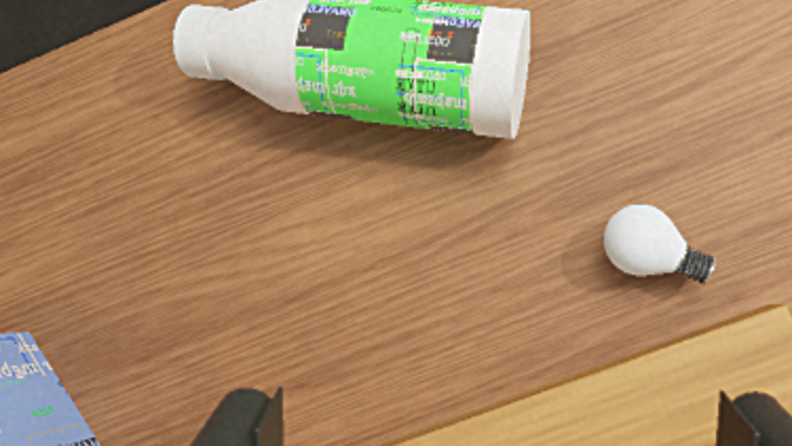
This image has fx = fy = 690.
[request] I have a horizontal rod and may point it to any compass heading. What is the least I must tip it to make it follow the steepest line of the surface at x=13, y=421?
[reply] 90 degrees.
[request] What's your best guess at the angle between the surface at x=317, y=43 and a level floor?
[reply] 8 degrees.
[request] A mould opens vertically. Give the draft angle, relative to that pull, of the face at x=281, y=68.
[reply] 56 degrees.
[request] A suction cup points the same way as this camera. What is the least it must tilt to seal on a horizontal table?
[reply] 15 degrees.
